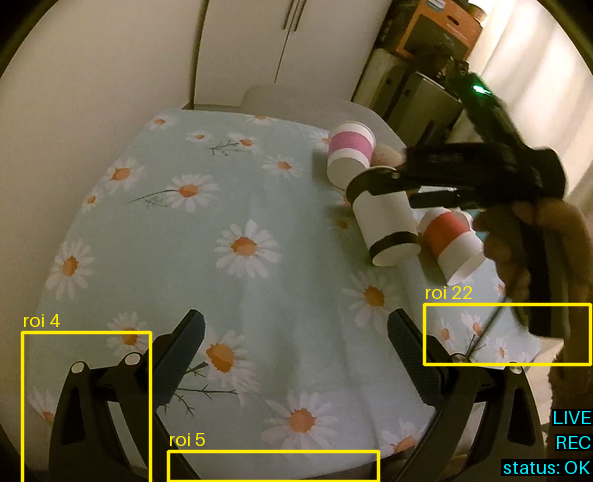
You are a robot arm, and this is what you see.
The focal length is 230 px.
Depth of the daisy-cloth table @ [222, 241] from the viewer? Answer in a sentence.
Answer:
From the lens, the daisy-cloth table @ [222, 241] is about 0.203 m away.
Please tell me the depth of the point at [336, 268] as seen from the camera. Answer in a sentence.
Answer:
Relative to the camera, the point at [336, 268] sits at a depth of 0.220 m.
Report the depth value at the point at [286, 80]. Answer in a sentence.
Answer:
The estimated depth of the point at [286, 80] from the camera is 1.115 m.
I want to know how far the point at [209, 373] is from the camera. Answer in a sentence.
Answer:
The depth at the point at [209, 373] is 0.136 m.
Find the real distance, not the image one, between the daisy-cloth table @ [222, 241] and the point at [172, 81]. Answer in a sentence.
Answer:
The direct distance between the daisy-cloth table @ [222, 241] and the point at [172, 81] works out to 1.169 m.
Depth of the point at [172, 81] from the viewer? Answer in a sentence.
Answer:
The range from the camera to the point at [172, 81] is 0.794 m.
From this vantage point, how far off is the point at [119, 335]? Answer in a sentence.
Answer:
The point at [119, 335] is at a depth of 0.127 m.
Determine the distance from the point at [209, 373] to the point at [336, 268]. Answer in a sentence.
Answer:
The point at [336, 268] lies at a distance from the point at [209, 373] of about 0.147 m.
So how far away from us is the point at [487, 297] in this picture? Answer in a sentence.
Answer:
The camera sees the point at [487, 297] at a depth of 0.262 m.
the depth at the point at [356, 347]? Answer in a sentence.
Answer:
Relative to the camera, the point at [356, 347] sits at a depth of 0.177 m.
